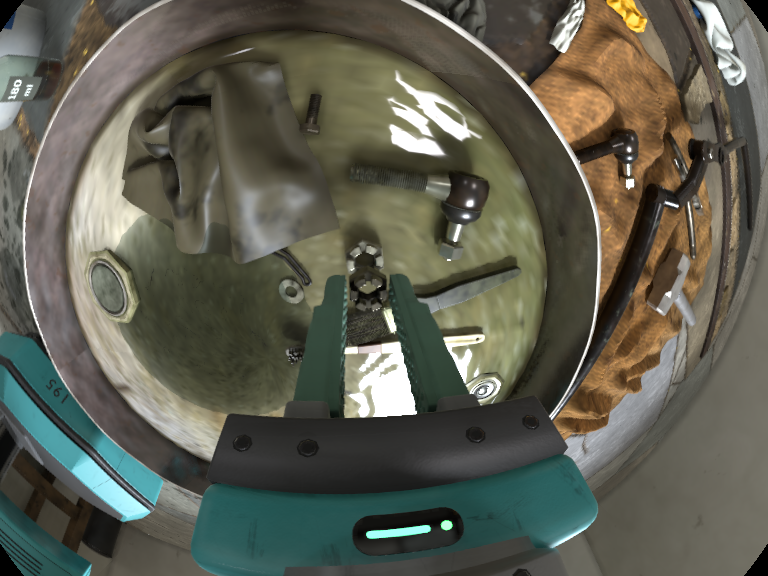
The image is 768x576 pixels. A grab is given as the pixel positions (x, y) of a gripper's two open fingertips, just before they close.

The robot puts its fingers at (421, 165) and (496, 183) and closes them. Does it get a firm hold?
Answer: No

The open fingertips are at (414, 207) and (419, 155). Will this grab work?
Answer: Yes

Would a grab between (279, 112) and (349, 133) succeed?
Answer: Yes

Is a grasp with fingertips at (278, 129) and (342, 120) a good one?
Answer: Yes

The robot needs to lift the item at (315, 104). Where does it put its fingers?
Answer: [[287, 115], [337, 115]]

